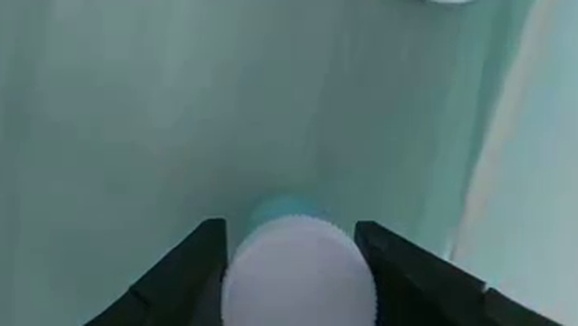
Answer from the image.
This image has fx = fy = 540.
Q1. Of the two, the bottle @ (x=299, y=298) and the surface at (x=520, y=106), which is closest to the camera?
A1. the bottle @ (x=299, y=298)

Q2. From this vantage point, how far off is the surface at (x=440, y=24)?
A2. 6.0 in

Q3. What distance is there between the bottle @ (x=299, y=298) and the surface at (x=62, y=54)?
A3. 3.8 in

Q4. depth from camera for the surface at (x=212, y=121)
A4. 5.8 in

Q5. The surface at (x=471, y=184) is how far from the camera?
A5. 6.2 in

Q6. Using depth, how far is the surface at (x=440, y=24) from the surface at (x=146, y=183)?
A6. 3.6 in

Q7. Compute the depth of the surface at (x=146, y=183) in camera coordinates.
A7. 5.7 in

